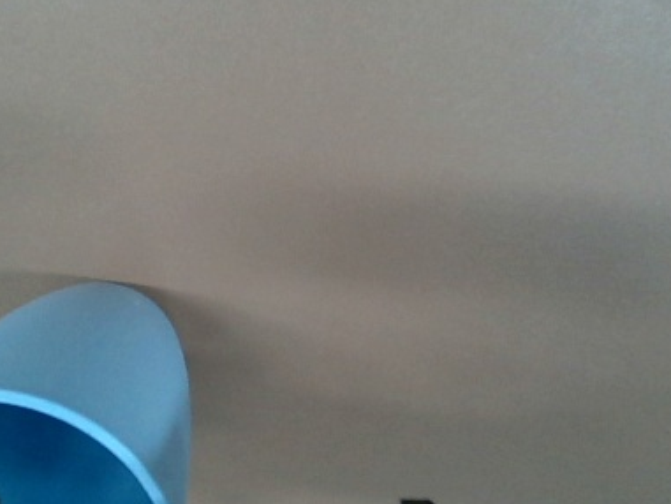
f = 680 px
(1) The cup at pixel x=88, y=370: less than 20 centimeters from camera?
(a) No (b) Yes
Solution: b
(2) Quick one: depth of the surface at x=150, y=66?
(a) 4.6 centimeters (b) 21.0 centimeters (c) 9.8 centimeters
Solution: b
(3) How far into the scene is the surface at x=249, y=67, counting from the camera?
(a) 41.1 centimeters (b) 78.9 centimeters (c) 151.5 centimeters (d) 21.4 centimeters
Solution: d
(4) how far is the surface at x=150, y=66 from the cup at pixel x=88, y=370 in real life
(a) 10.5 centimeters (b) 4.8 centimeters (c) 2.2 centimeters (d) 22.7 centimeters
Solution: a
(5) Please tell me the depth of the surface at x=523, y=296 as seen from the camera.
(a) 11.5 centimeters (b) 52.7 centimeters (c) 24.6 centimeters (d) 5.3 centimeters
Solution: c
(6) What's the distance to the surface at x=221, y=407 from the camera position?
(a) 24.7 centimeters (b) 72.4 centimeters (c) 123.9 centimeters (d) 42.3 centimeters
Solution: a
